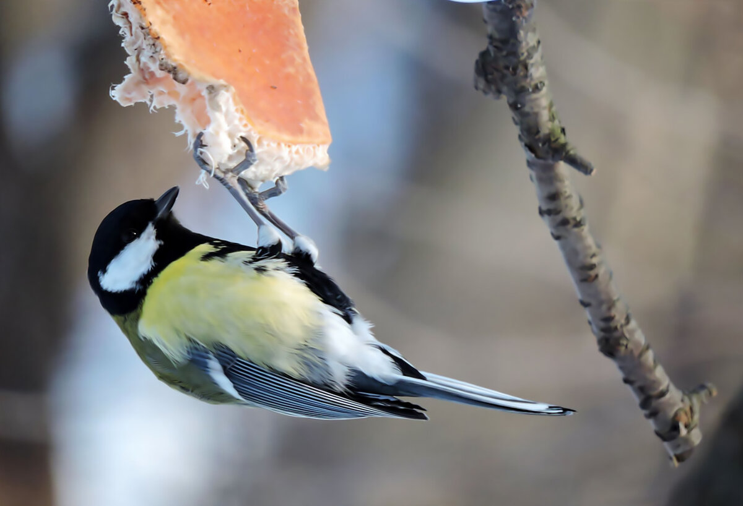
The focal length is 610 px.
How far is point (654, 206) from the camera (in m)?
0.196
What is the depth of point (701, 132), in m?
0.195
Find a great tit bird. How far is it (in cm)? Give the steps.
Pixel: (255, 324)
Edge pixels: (91, 253), (567, 413)
Apparent span = √((567 - 91)² + (413 - 253)²) = 502 px
Actual span ≈ 13.0 cm
Distance from the camera = focal length · actual span / apparent span = 610 · 13.0 / 502 = 15.8 cm
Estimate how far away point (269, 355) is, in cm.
15.5
